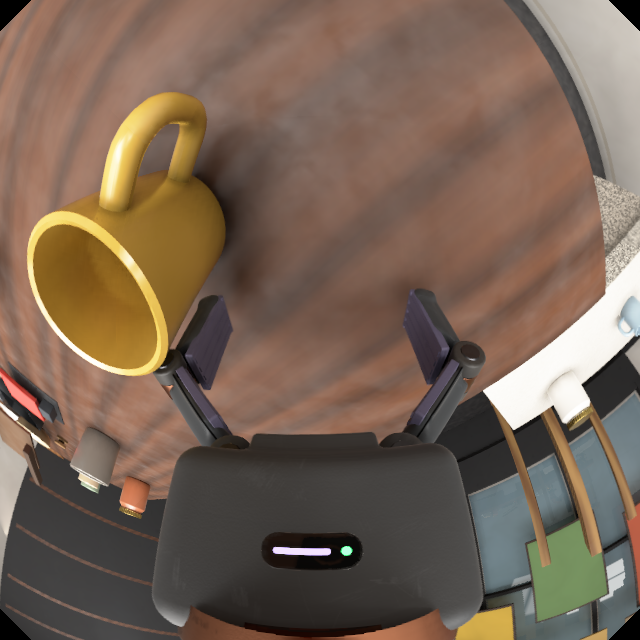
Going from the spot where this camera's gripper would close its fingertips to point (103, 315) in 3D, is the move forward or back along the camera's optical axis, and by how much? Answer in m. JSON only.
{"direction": "back", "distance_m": 0.043}

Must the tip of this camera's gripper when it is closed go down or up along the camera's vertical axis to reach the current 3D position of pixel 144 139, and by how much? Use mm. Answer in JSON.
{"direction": "up", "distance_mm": 41}

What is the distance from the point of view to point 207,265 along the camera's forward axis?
0.103 meters

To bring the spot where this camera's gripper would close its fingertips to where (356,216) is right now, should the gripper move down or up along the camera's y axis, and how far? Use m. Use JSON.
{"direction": "up", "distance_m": 0.046}

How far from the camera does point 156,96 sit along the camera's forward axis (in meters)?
0.042

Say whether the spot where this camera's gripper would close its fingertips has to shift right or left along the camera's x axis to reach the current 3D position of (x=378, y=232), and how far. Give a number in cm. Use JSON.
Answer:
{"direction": "right", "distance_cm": 3.2}

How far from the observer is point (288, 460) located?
5.2 cm

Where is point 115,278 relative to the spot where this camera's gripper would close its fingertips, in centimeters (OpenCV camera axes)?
(-10.5, -1.6, -3.1)

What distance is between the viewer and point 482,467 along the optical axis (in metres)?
1.566

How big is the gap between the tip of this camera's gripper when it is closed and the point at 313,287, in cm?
1.8

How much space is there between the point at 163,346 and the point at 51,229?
6.0 cm

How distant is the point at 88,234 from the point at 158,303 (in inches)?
2.82

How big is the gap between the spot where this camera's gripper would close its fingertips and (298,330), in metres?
0.038

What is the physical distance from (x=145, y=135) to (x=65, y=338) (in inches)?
3.48

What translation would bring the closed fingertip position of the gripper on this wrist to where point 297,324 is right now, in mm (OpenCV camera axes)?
(-13, 9, 31)

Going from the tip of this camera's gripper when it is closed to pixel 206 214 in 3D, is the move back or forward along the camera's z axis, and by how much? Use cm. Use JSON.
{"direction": "back", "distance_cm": 3.8}

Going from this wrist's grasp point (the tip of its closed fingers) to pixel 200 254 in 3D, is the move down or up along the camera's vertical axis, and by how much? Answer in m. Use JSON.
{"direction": "up", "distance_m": 0.020}

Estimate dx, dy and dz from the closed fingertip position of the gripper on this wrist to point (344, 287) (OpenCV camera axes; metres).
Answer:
(0.016, -0.013, 0.013)

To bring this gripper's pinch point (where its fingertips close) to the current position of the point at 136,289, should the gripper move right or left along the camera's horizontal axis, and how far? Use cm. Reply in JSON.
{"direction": "left", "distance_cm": 9.7}

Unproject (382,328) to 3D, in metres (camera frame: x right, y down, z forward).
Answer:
(0.042, 0.006, 0.170)
